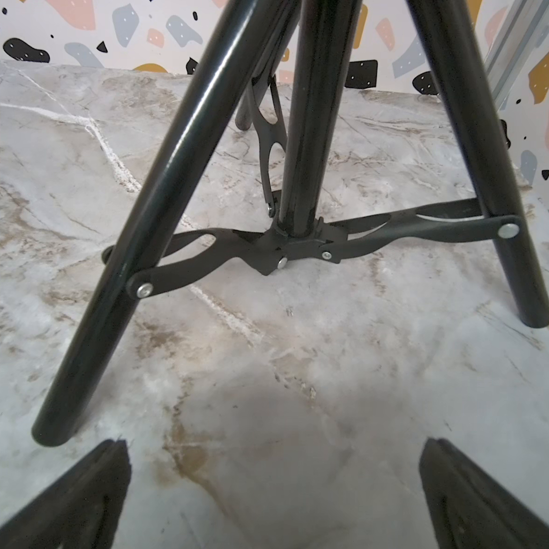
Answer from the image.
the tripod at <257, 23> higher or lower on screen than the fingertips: Higher.
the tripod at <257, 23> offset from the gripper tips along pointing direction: 53 mm.
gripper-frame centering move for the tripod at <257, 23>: Left: 7 mm / up: 109 mm.
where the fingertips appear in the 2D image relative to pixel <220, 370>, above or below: Below.
